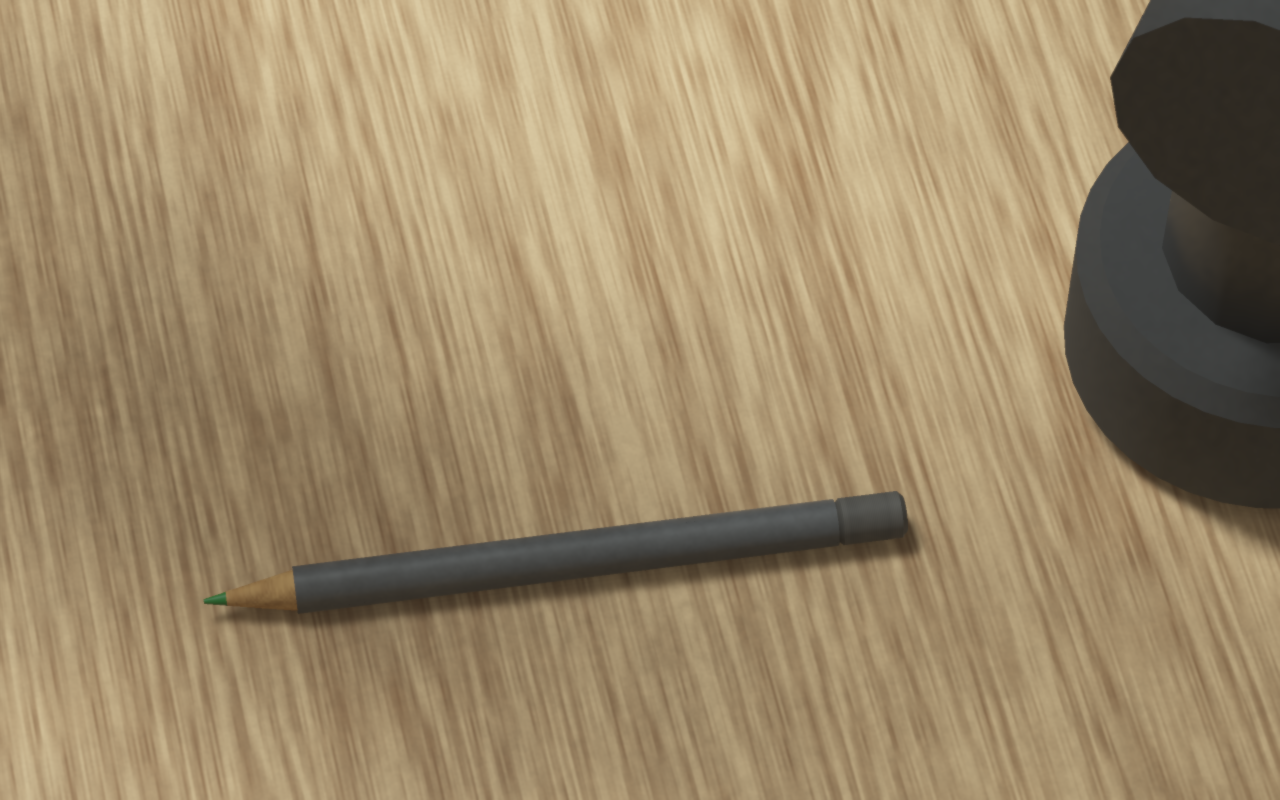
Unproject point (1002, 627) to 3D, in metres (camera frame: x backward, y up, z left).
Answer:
(-0.807, -0.041, -0.066)

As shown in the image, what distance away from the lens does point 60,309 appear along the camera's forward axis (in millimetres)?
845

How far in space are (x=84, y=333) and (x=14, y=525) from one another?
4.4cm

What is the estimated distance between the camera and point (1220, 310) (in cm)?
79.8

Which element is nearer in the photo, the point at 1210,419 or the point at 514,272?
the point at 1210,419

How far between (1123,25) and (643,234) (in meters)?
0.11

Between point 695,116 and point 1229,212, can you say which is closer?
point 1229,212

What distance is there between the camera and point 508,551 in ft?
2.64

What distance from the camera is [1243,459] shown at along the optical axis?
0.81 m

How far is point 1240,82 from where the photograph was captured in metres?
0.73

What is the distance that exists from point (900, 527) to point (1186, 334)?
2.47 inches

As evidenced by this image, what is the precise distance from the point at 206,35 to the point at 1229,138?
0.23 meters

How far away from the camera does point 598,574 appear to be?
0.81 metres

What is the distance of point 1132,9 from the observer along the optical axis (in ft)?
2.91

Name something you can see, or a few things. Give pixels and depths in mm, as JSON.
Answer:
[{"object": "pen", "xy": [576, 554], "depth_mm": 806}]

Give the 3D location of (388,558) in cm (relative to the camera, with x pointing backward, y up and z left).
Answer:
(-80.5, -2.9, 4.5)

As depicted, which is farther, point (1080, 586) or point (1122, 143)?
point (1122, 143)

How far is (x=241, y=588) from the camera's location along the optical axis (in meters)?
0.80
